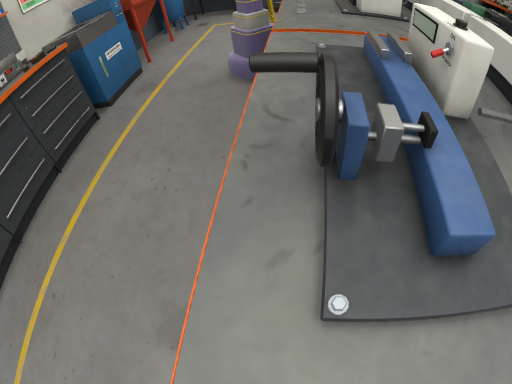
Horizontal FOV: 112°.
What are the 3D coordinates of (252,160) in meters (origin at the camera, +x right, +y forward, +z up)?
(-0.005, 0.380, 0.046)

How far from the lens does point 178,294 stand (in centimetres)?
115.7

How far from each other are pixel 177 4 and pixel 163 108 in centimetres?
285.8

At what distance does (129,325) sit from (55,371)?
600mm

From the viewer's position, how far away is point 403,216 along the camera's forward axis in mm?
280

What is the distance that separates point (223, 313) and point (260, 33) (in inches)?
92.73

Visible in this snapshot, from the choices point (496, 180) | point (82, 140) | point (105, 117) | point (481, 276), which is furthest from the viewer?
point (105, 117)

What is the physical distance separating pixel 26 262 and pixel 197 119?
5.751 ft

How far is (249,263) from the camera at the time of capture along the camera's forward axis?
0.283 m

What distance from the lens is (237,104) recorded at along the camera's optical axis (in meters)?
2.071

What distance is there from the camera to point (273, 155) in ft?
1.251

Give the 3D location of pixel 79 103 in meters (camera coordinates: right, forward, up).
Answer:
(-1.647, 1.955, 0.826)

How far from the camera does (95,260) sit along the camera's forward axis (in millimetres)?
1307

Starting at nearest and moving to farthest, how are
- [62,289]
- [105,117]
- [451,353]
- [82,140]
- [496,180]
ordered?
[451,353]
[496,180]
[62,289]
[82,140]
[105,117]

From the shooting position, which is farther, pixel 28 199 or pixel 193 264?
pixel 28 199

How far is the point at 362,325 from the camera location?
224 mm

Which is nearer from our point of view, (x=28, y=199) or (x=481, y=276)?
(x=481, y=276)

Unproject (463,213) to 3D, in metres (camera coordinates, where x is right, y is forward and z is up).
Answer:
(0.221, 0.216, -0.023)

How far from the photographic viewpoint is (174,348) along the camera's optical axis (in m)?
0.992

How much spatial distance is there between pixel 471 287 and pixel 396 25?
0.990 meters

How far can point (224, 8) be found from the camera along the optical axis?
14.814ft

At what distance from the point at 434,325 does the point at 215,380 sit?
23.3 centimetres
